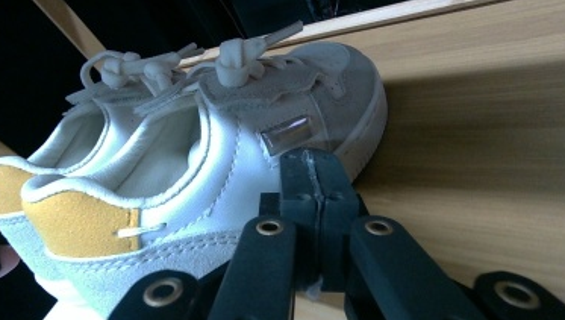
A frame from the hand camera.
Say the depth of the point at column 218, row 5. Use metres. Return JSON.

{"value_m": 1.450}

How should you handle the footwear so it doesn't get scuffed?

Grip it gently by the heel or the side and lift it without dragging it.

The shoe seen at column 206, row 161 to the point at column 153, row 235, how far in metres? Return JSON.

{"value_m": 0.031}

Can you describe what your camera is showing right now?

A pair of white sneakers with yellow heel patches sits on a wooden surface, with your dark gripper jaws closed in front of them.

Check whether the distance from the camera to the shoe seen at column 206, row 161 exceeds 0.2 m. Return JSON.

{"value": false}

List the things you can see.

pair of sneakers, wooden surface, gripper jaws

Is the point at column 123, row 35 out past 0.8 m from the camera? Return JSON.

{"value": true}

